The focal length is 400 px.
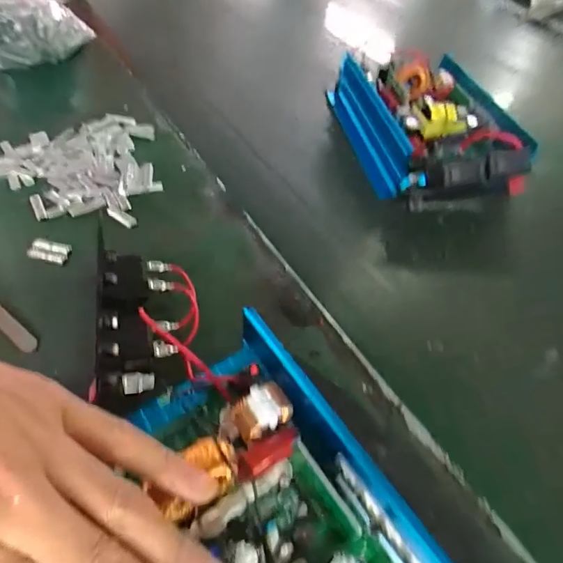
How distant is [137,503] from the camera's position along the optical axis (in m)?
0.143

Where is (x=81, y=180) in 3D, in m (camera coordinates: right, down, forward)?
(-0.186, -0.094, 0.375)

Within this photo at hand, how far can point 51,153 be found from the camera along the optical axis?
0.400 meters

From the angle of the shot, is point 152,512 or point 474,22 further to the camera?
point 474,22

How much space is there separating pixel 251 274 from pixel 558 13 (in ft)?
2.554

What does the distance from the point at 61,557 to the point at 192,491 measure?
1.86 inches

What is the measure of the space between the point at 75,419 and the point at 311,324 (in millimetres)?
172

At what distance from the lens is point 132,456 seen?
0.154 metres

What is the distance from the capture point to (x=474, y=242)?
1.362 ft

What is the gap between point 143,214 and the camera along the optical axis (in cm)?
35.3

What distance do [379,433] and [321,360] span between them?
5.7 centimetres

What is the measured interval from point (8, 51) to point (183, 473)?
0.547 meters

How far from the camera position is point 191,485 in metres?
0.160

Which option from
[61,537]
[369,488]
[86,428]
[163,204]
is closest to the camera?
[61,537]

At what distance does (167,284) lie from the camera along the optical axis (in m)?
0.295

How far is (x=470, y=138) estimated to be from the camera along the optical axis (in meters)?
0.405

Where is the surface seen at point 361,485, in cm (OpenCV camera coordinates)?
(3.8, 9.7, 19.2)

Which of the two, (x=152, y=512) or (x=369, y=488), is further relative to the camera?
(x=369, y=488)

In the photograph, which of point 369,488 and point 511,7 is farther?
point 511,7

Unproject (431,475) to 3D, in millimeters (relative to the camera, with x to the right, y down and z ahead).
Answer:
(85, 110, 229)

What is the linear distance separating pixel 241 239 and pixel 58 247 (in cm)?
14.4

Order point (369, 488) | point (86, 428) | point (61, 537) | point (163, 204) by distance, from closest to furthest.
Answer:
point (61, 537) → point (86, 428) → point (369, 488) → point (163, 204)

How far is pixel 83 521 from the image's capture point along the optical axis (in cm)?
13.3
